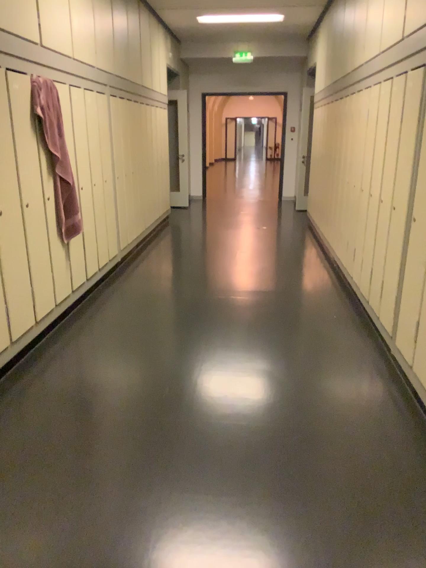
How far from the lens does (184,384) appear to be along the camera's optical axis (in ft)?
9.03

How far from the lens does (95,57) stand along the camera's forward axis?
4.08m

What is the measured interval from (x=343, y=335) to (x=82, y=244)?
225 cm

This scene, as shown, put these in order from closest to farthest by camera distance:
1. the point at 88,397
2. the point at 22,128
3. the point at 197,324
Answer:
the point at 88,397 < the point at 22,128 < the point at 197,324

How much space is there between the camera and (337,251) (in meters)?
4.84

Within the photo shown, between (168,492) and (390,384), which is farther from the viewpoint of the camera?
(390,384)

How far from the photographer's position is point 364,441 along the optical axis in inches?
88.0

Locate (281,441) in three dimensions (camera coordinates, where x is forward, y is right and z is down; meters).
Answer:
(2.23, 0.33, 0.79)

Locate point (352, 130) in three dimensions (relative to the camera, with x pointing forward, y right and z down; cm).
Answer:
(418, 127, -132)

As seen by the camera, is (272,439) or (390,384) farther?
(390,384)

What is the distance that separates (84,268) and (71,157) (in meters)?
0.95

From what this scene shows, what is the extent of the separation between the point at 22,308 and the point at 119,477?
4.59 feet

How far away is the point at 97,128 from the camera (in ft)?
14.0

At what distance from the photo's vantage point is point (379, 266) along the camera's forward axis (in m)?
3.18

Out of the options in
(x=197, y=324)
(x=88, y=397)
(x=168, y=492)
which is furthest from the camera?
(x=197, y=324)

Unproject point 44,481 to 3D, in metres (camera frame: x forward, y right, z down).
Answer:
(1.97, -0.71, 0.86)

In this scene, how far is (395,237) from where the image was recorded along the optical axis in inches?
113

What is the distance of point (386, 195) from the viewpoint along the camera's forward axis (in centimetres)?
306

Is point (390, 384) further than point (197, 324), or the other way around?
point (197, 324)

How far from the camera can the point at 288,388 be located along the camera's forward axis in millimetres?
2709

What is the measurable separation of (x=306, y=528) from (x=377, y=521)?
28 cm

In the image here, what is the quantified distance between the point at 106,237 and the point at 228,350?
6.72 ft

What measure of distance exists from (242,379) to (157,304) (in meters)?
1.43
